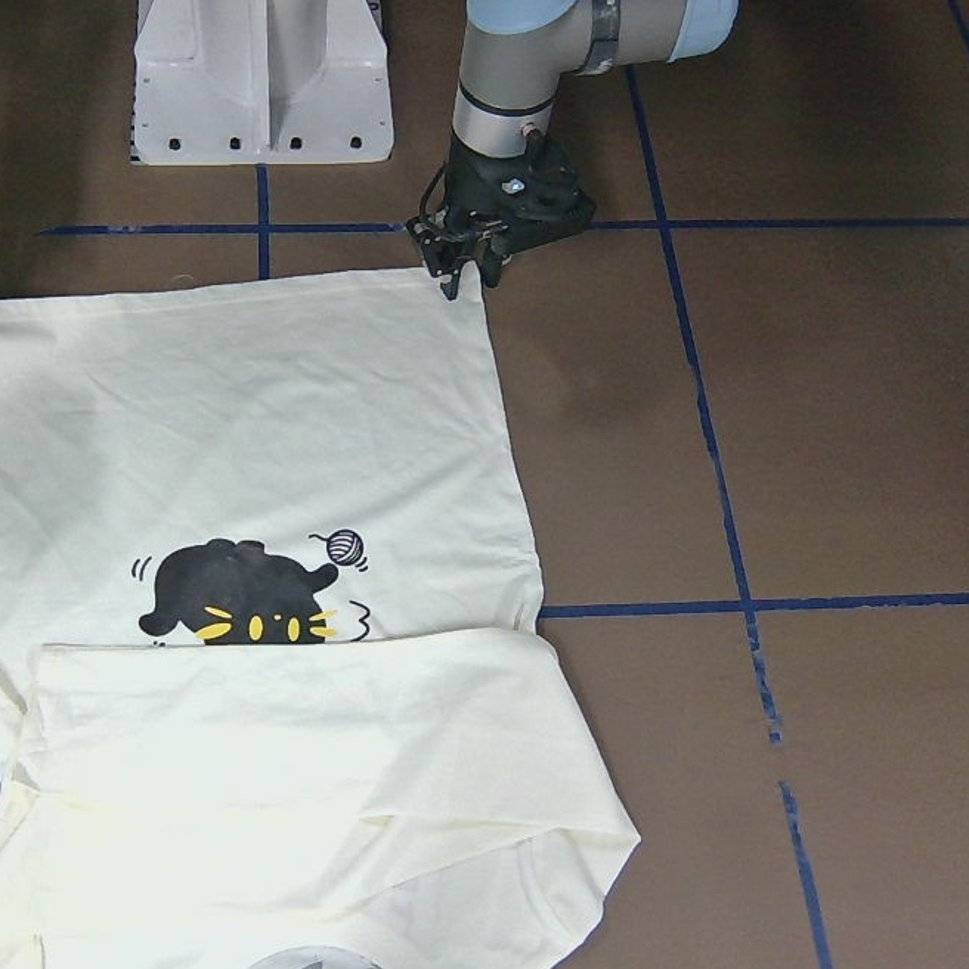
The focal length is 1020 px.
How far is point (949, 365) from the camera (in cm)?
97.2
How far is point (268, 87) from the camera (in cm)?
98.7
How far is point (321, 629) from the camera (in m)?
0.83
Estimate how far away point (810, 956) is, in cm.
74.4
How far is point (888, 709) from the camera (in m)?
0.82
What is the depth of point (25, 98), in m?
1.06
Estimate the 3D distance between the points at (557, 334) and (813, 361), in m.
0.24
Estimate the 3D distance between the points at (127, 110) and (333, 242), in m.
0.27
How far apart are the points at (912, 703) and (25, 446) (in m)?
0.77
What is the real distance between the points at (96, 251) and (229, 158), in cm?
16.6
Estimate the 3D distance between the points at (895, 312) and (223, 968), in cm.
85.5
